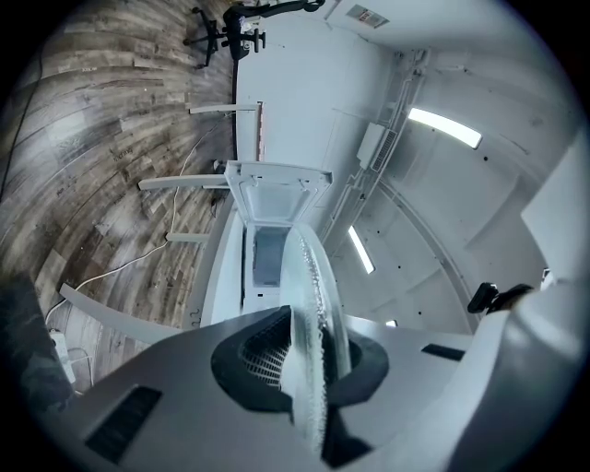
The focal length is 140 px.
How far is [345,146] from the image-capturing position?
2740 millimetres

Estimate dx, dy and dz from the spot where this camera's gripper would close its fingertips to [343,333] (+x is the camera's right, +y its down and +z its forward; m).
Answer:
(0.018, -0.001, -0.046)

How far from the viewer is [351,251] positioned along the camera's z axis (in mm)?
4096

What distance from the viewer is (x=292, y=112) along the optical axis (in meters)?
2.177

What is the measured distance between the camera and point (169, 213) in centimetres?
91.9

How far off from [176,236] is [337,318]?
1.300 m

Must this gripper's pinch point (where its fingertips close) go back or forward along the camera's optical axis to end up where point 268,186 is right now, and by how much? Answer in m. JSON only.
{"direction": "forward", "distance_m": 0.211}

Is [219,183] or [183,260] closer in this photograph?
[219,183]

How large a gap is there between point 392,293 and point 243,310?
10.836ft

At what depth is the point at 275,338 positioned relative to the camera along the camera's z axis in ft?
0.271

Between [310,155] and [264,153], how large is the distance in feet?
3.362

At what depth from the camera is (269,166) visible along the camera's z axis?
0.889ft

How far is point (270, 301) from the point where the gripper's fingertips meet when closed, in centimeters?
49.3

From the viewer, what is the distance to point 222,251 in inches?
13.48

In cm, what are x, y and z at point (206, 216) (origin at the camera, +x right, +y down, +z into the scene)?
(-118.4, -27.1, 168.1)

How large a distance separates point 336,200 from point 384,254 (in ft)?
6.351

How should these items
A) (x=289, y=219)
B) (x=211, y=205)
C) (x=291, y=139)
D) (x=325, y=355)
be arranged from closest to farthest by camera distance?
1. (x=325, y=355)
2. (x=289, y=219)
3. (x=211, y=205)
4. (x=291, y=139)

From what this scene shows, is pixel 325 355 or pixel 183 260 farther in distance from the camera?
pixel 183 260

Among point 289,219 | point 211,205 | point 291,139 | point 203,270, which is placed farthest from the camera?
point 291,139

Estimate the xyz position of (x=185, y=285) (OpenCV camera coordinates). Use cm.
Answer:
(-111.9, 50.6, 116.6)

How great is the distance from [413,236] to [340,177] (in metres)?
2.186

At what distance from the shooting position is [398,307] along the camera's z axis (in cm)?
236.4

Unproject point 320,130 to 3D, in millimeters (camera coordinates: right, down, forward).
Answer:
(535, -2218, 2468)

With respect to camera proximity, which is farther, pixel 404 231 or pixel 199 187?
pixel 404 231

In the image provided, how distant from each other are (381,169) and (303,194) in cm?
297.0

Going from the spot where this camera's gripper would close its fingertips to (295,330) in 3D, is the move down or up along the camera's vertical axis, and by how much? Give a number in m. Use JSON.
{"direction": "down", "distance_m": 0.023}

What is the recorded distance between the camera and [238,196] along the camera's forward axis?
36.3 cm
